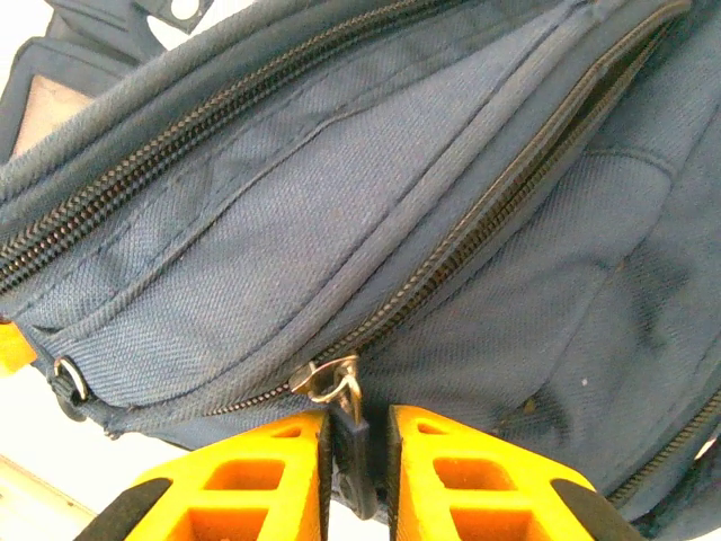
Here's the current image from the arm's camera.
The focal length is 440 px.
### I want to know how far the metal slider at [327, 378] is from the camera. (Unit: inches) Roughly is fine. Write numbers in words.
four inches

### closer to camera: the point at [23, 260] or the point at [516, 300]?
the point at [23, 260]

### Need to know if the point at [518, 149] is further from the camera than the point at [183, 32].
nope

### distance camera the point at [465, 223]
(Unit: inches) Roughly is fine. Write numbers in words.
four inches

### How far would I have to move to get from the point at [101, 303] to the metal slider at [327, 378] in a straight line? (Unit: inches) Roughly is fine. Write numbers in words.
two inches

